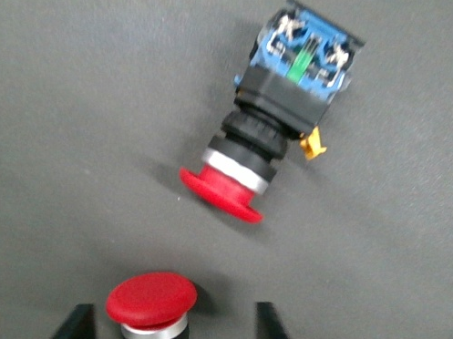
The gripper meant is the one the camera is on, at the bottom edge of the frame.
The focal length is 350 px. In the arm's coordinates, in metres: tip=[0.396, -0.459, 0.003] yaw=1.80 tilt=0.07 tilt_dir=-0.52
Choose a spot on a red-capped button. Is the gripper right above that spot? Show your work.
Red-capped button: pixel (150, 300)
Going straight down, the gripper lands at: (176, 332)
Gap right in the image ≈ -0.008 m
Gap up in the image ≈ 0.022 m
Image right, in the arm's axes = (cos(yaw), sin(yaw)) = (cos(1.80), sin(1.80)) = (-0.227, 0.974)
Image up, in the arm's axes = (-sin(yaw), cos(yaw)) = (-0.974, -0.227)
Move = gap right * image right + gap up * image up = -0.008 * (-0.227, 0.974) + 0.022 * (-0.974, -0.227) = (-0.020, -0.013) m
New position = tip + move = (0.396, -0.459) + (-0.020, -0.013) = (0.376, -0.472) m
Length of the move = sqrt((-0.020)^2 + (-0.013)^2) = 0.024 m
Lined up (within 0.02 m)? 0.024 >= 0.02, so no
